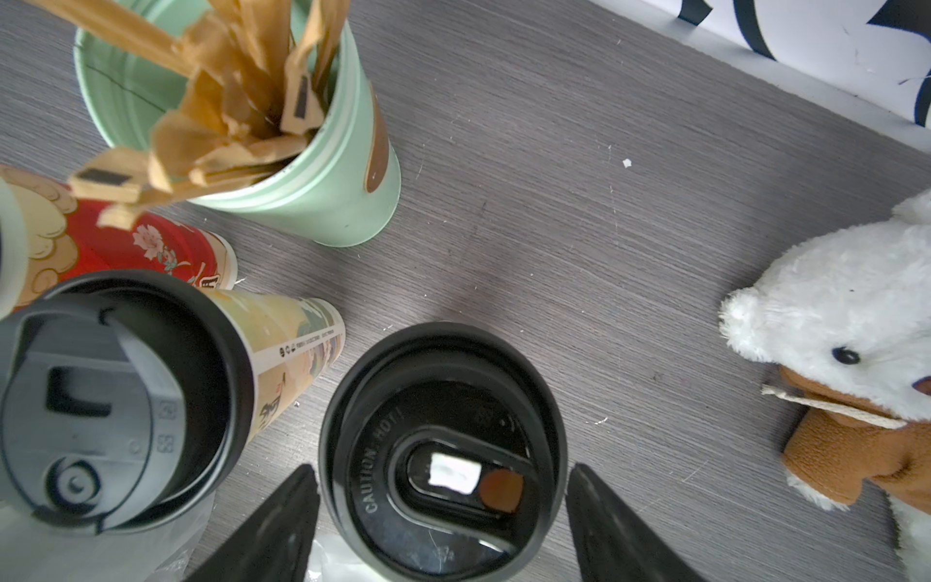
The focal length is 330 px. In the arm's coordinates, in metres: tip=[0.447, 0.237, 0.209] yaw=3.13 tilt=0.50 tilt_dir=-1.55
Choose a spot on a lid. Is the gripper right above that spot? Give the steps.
Lid: pixel (447, 461)
Where the gripper would land: (450, 463)
Gap right in the picture ≈ -0.001 m
Gap up in the picture ≈ 0.001 m
Picture right, in the arm's axes = (cos(yaw), sin(yaw)) = (cos(3.13), sin(3.13)) = (-1.000, 0.012)
Picture up, in the arm's axes = (-sin(yaw), cos(yaw)) = (-0.012, -1.000)
Move = gap right × picture right + gap up × picture up = -0.001 × (-1.000, 0.012) + 0.001 × (-0.012, -1.000) = (0.001, -0.001) m
New position = tip + move = (0.447, 0.237) + (0.001, -0.001) = (0.448, 0.236) m
Distance to move = √(0.001² + (-0.001)²) = 0.001 m
Lined up (within 0.02 m)? 0.001 < 0.02, so yes
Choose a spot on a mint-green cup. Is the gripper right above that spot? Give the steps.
Mint-green cup: pixel (328, 199)
Where the gripper would land: (450, 463)
Gap right in the picture ≈ -0.064 m
Gap up in the picture ≈ 0.097 m
Picture right, in the arm's axes = (cos(yaw), sin(yaw)) = (cos(3.13), sin(3.13)) = (-1.000, 0.012)
Picture up, in the arm's axes = (-sin(yaw), cos(yaw)) = (-0.012, -1.000)
Move = gap right × picture right + gap up × picture up = -0.064 × (-1.000, 0.012) + 0.097 × (-0.012, -1.000) = (0.063, -0.098) m
New position = tip + move = (0.447, 0.237) + (0.063, -0.098) = (0.510, 0.139) m
Distance to move = √(0.063² + (-0.098)²) = 0.117 m
Lined up (within 0.02 m)? 0.117 ≥ 0.02, so no
